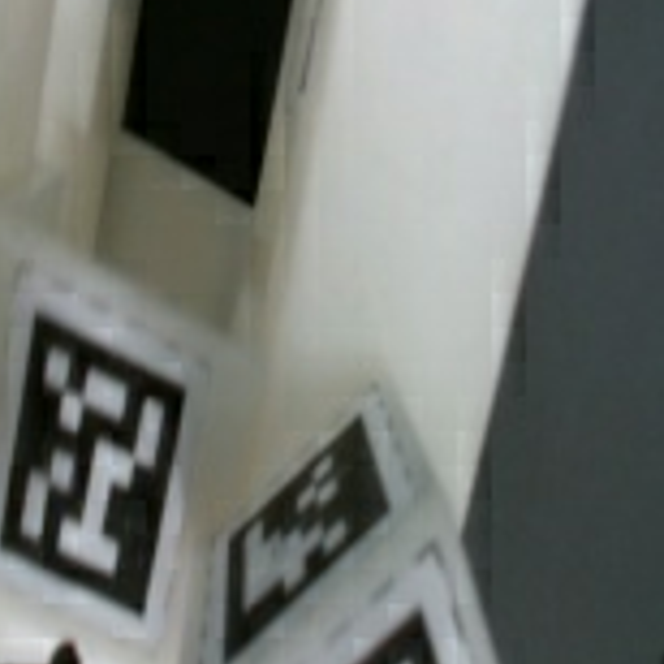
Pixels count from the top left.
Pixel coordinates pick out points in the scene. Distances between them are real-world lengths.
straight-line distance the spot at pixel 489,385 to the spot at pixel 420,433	1.0 cm
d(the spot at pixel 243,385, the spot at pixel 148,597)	2.1 cm
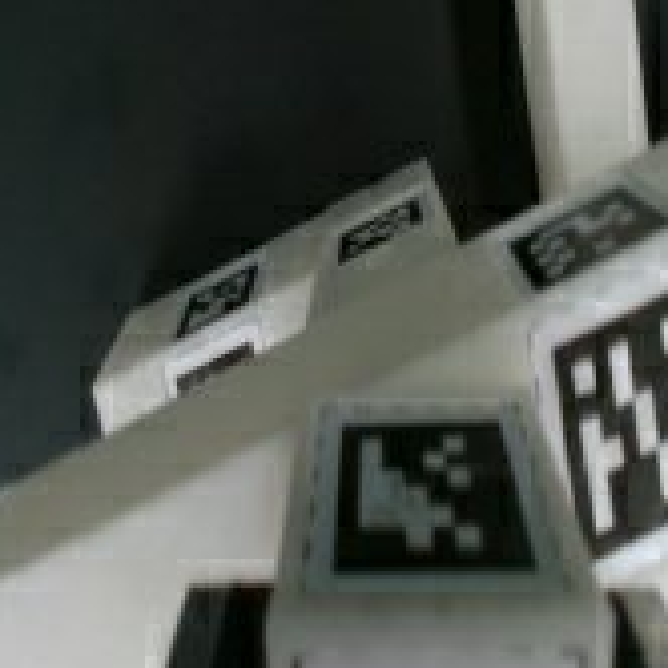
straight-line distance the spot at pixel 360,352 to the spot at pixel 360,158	8.7 cm
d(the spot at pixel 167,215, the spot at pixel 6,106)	4.8 cm
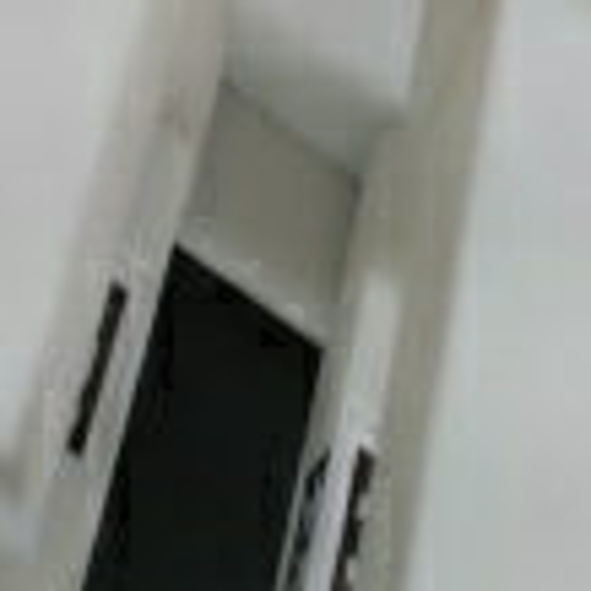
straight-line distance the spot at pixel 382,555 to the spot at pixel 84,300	4.4 cm
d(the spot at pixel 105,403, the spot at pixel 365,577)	7.6 cm
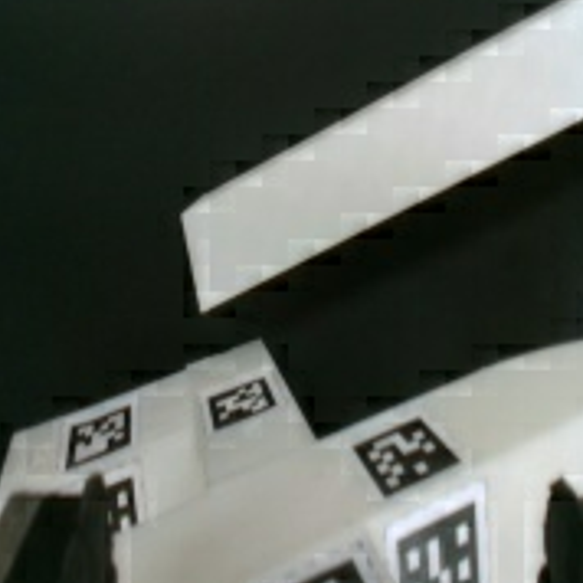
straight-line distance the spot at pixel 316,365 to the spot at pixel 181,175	6.6 cm
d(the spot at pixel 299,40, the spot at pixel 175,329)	8.0 cm
